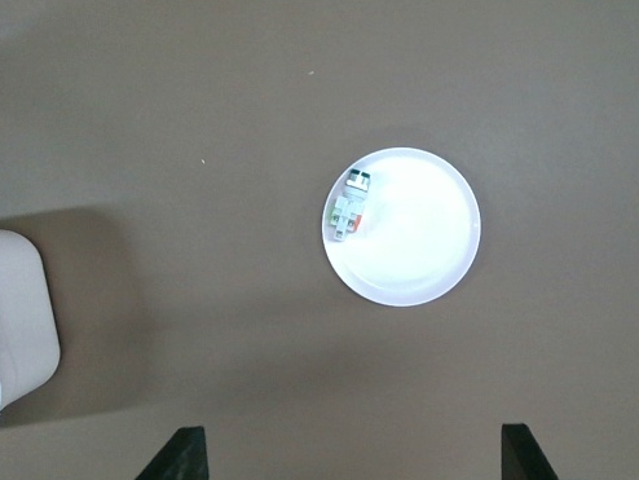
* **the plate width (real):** 18.5cm
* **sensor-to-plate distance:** 60.0cm
